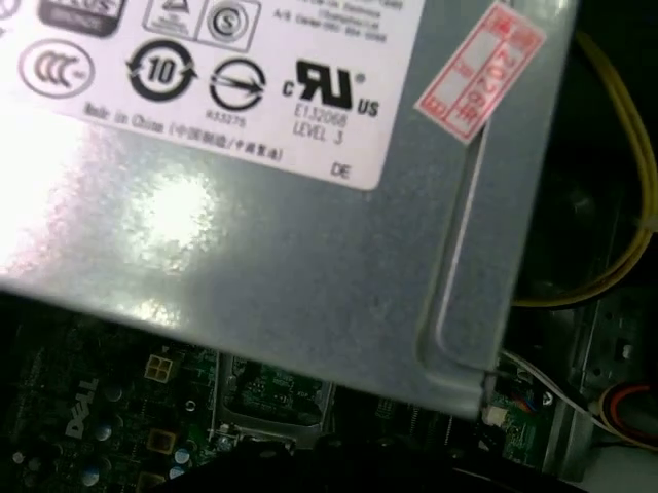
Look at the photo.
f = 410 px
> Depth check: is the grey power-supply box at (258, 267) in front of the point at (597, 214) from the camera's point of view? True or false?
True
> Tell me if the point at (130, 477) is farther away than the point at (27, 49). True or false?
True
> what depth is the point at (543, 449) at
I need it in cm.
17.6
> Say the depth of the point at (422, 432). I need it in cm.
17.3
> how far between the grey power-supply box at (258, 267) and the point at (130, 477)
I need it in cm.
18.2
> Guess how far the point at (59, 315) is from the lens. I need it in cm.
17.8
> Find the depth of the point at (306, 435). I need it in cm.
17.5
